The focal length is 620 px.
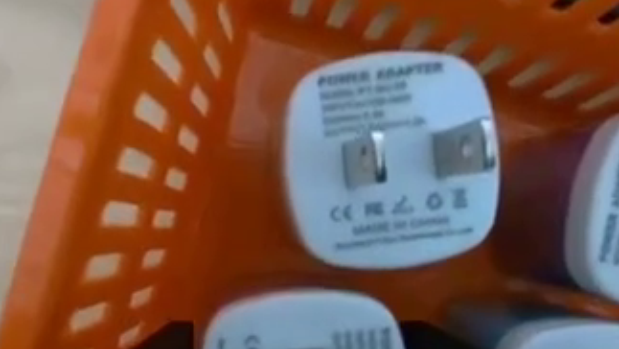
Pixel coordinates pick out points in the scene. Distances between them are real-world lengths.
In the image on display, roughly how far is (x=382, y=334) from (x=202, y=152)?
0.151 feet

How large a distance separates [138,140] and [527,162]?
0.072 m

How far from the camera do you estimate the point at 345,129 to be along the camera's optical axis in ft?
0.278

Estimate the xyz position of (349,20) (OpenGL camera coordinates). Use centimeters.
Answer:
(0.7, 2.8, -11.7)

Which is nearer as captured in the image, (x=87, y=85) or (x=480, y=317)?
(x=87, y=85)

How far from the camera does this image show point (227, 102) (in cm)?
11.7

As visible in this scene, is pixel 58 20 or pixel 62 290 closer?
pixel 62 290

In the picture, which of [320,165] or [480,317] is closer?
[320,165]

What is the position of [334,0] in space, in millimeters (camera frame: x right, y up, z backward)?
(4, 30, -113)

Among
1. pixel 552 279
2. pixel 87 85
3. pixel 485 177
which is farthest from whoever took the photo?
pixel 552 279

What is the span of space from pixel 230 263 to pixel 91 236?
51 mm

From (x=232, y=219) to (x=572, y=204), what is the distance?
5.9cm

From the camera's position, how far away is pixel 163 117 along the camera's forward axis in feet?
0.288

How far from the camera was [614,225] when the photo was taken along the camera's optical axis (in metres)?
0.094

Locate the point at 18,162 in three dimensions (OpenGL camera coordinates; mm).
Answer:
(-58, 3, -118)

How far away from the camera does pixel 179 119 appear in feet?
0.309

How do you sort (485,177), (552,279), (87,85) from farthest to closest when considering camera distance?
(552,279), (485,177), (87,85)

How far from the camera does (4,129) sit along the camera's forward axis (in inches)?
4.66

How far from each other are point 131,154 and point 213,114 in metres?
0.034

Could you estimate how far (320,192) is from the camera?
8.4 cm

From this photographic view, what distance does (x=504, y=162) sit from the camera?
12.7 cm

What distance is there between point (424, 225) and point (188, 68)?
1.60 inches

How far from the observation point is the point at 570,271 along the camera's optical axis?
10.0 cm
